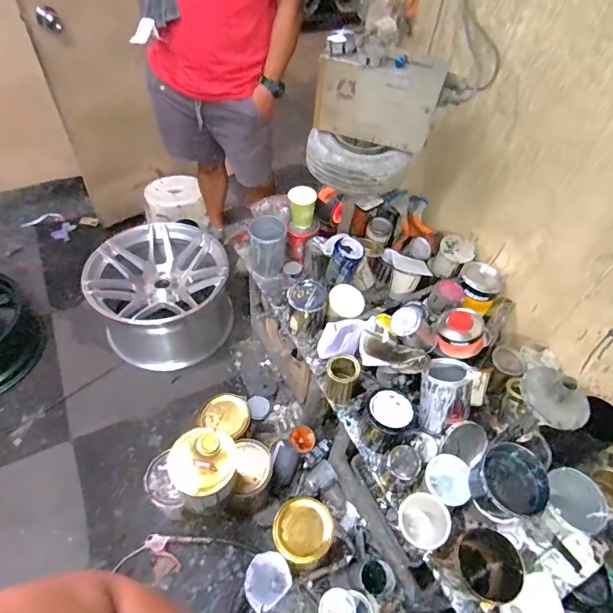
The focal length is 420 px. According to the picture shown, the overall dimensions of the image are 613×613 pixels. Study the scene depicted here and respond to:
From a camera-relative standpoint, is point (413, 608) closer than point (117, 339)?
Yes

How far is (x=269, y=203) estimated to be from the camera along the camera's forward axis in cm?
124.0

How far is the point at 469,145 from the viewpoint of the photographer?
1078 mm

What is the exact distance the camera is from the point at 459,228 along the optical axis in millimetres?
1184

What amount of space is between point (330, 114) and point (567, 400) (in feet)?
2.376

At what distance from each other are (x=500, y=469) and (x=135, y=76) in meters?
1.917

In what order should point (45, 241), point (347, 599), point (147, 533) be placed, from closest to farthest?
1. point (347, 599)
2. point (147, 533)
3. point (45, 241)

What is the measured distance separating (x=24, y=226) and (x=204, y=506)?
184.7 cm

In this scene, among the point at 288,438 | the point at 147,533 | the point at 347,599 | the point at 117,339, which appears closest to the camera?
the point at 347,599

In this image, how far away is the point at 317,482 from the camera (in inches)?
55.16

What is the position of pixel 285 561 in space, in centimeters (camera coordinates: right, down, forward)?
(-5.7, 68.6, 112.9)

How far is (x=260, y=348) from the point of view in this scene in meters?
1.769

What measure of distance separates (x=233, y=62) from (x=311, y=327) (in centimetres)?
91.9

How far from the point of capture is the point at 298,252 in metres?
1.249

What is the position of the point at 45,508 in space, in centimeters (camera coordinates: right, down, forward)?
(-83.0, 64.1, 133.0)

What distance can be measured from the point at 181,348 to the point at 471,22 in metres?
1.481

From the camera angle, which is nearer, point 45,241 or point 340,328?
point 340,328

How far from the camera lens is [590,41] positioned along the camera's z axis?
0.770 meters

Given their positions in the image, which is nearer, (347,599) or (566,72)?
(566,72)

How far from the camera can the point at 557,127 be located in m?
0.866

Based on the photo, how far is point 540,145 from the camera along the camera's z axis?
0.908 m

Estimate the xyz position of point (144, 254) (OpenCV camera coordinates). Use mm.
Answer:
(-680, -219, 1754)

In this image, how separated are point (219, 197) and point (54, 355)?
97.1cm
